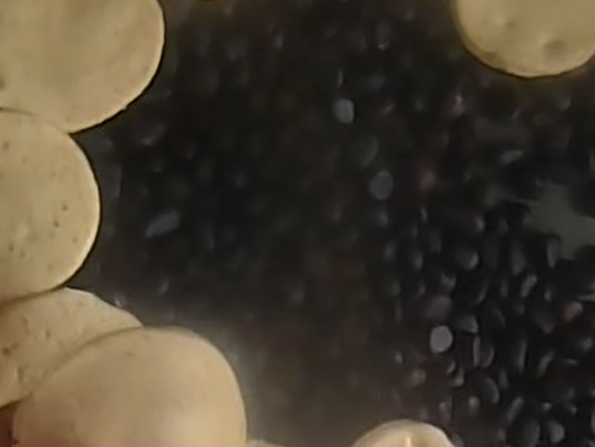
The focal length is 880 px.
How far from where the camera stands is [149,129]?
0.504 metres

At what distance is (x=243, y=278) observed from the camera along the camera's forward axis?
505 mm

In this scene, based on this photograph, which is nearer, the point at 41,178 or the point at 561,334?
the point at 41,178

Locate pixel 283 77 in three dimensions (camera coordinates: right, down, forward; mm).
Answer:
(-8, -86, 519)

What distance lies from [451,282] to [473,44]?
0.468 feet

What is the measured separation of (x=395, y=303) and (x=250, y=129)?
0.131m

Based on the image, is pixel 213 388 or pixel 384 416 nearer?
pixel 213 388

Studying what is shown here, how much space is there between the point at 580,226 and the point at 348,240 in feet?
0.479

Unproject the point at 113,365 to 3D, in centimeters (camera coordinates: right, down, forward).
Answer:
(-7.8, 5.9, 37.9)

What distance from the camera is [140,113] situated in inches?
19.80

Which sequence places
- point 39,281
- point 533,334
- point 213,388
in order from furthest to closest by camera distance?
1. point 533,334
2. point 39,281
3. point 213,388

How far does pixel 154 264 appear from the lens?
1.632ft

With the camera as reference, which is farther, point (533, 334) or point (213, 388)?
point (533, 334)

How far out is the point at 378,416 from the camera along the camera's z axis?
507 mm

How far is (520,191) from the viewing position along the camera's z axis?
535 mm

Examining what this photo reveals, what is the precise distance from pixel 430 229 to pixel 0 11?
27.3 centimetres

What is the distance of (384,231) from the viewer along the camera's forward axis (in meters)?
0.519

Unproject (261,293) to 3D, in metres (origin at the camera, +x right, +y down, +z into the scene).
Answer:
(-0.020, 0.039, 0.505)

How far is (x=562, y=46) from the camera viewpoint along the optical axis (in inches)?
20.58

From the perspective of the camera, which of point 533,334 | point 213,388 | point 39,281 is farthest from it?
point 533,334

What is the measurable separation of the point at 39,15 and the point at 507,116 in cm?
28.0

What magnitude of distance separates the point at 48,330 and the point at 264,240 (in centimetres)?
12.7

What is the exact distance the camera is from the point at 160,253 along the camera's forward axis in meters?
0.499
